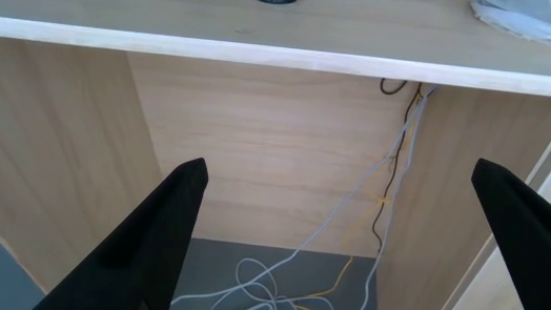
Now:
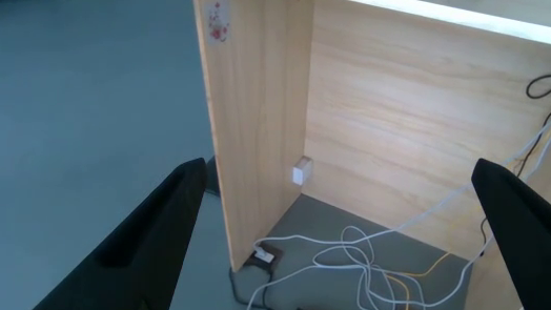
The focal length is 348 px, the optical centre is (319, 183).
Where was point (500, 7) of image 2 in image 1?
[298, 32]
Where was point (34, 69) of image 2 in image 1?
out of view
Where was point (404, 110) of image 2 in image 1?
[264, 129]
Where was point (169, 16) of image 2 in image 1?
out of view
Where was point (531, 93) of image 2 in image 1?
[385, 89]
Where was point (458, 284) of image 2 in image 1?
[368, 288]
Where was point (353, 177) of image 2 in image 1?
[233, 207]
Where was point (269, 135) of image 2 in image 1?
[105, 196]
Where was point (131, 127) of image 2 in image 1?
out of view
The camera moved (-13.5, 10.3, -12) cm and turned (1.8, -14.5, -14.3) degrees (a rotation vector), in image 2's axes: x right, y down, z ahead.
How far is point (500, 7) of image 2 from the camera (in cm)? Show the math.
In image 1: (298, 32)
Lens distortion: small
With the camera's turn undone = (298, 32) rotated by (-1.8, 14.5, 14.3) degrees = (423, 51)
Disparity in x = 423 - 500 = -77 px
Pixels from centre = 423 - 319 = 104 px
Depth = (focal length * move right - pixels from centre * move ahead) / disparity = (348 * (-13.5) - 104 * (-12)) / (-77) = (-4698 - (-1248)) / (-77) = -3450 / (-77) = 44.8 cm
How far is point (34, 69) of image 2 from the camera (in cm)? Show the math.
In image 1: out of view, so can't triangulate
Depth ≈ 201.7 cm
